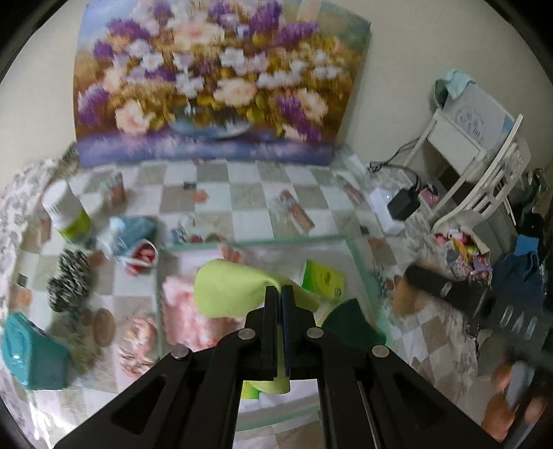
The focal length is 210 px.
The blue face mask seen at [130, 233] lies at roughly 0.23 m from the camera.
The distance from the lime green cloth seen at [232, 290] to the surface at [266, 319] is 0.06 m.
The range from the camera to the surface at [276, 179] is 0.41 m.
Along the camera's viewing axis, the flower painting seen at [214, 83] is 0.30 m out.
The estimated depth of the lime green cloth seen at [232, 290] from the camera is 0.15 m.
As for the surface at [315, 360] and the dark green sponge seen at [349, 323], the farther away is the dark green sponge seen at [349, 323].
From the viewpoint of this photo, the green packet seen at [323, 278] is 0.28 m away.
